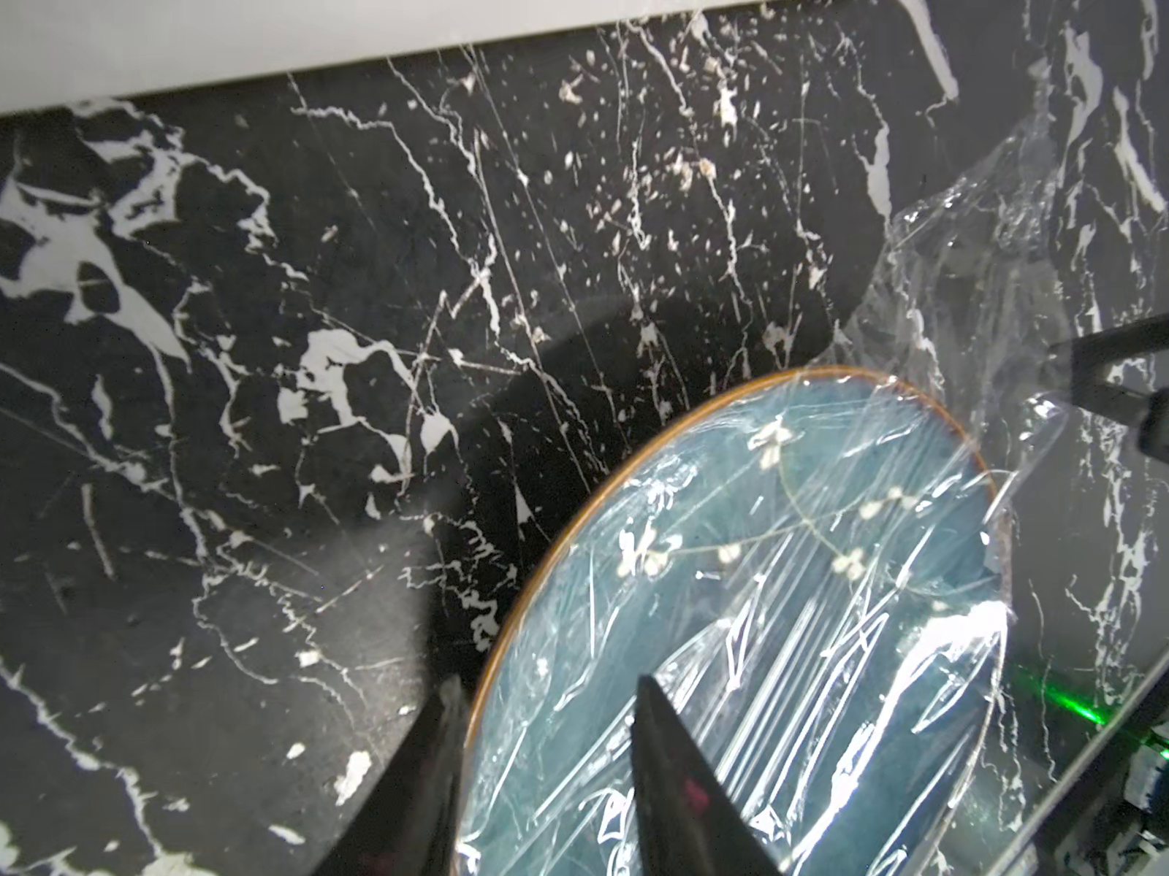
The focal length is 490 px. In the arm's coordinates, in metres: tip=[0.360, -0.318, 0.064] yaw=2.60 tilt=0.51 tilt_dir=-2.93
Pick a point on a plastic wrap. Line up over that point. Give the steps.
Plastic wrap: pixel (783, 567)
Spot straight below the gripper: (513, 638)
Offset right in the picture ≈ 0.099 m
Offset up in the picture ≈ -0.002 m
Picture right, in the arm's axes = (cos(yaw), sin(yaw)) = (cos(2.60), sin(2.60)) = (-0.857, 0.516)
Picture up, in the arm's axes = (-sin(yaw), cos(yaw)) = (-0.516, -0.857)
Move = offset right · picture right + offset up · picture up = 0.099 · (-0.857, 0.516) + (-0.002) · (-0.516, -0.857) = (-0.084, 0.053) m
Goal = tip + move = (0.360, -0.318) + (-0.084, 0.053) = (0.276, -0.265) m
Distance to move = √((-0.084)² + 0.053²) = 0.099 m
Already lined up (within 0.02 m)? 0.099 ≥ 0.02, so no
